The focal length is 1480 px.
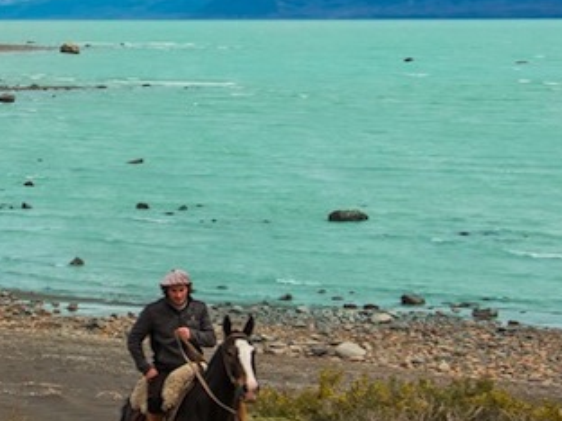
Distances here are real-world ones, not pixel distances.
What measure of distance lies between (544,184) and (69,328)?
3322 centimetres

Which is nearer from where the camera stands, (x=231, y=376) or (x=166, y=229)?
(x=231, y=376)

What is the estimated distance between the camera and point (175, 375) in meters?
13.9

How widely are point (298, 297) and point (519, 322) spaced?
5.52m

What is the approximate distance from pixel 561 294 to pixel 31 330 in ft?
46.0

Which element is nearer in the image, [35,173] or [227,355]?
[227,355]

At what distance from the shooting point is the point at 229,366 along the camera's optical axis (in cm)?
1309

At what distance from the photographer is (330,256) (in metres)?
42.4

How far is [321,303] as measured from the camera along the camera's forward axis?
35.5 m

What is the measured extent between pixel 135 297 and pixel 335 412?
17.5m

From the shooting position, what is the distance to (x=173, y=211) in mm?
50203

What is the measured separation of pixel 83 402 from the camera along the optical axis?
23.4 m

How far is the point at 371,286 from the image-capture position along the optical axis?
37924 mm

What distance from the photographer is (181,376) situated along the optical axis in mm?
13871

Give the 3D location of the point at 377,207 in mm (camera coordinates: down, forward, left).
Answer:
(-104, 53033, -3384)

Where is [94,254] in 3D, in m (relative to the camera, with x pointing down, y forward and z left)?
(1.23, 40.99, 5.17)

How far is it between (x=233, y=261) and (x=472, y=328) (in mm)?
10139

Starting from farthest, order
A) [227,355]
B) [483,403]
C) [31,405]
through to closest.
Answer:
1. [31,405]
2. [483,403]
3. [227,355]

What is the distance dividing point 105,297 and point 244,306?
3.49 m

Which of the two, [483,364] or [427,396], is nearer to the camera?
[427,396]

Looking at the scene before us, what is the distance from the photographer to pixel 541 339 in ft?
103

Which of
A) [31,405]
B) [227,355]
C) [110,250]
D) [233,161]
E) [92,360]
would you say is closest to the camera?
[227,355]

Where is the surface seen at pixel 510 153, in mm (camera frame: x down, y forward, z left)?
(-2738, 72160, -10940)
